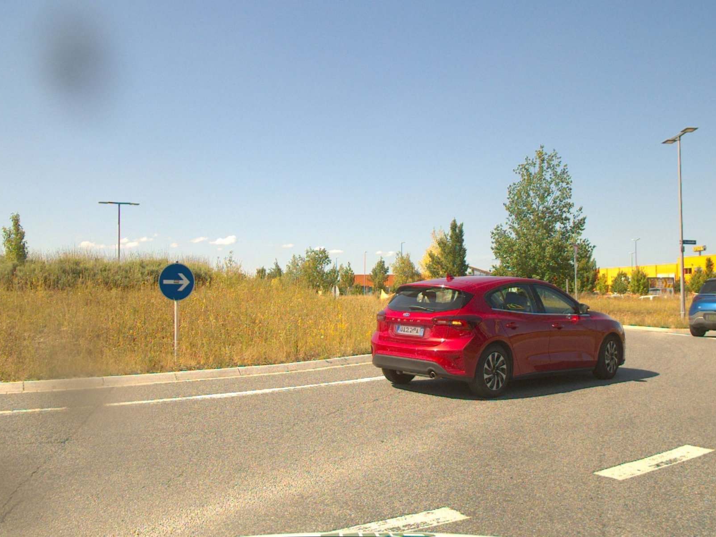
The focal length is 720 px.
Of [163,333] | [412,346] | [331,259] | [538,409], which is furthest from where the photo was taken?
[331,259]

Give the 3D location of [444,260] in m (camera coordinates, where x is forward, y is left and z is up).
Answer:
(66.38, -7.92, 0.68)

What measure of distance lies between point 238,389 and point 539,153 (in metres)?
45.5

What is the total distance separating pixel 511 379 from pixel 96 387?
17.9 feet

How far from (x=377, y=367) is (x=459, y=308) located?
1249 mm

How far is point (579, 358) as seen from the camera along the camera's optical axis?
9.97 m

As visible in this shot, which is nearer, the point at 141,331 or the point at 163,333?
the point at 141,331

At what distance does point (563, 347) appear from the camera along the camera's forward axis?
9.83m

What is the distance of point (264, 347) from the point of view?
503 inches

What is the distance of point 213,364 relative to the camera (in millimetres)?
11233

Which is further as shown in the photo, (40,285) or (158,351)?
(40,285)

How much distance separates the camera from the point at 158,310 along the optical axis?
13760mm

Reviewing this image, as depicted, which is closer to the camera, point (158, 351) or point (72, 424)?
point (72, 424)

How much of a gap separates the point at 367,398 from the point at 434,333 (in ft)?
3.75

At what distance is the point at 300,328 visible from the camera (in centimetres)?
1525

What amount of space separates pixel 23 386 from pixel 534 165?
153 ft

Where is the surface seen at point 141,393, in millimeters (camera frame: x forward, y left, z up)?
(9092, 2744, -1509)

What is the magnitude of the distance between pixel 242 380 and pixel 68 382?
2.33 meters

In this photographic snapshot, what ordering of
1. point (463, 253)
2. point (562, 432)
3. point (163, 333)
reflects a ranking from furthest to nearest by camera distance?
1. point (463, 253)
2. point (163, 333)
3. point (562, 432)

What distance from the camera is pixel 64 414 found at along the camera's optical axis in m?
7.80

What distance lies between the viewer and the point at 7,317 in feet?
43.1

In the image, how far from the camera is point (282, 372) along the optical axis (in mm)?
11147

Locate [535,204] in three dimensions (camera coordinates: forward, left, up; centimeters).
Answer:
(5208, -1274, 437)
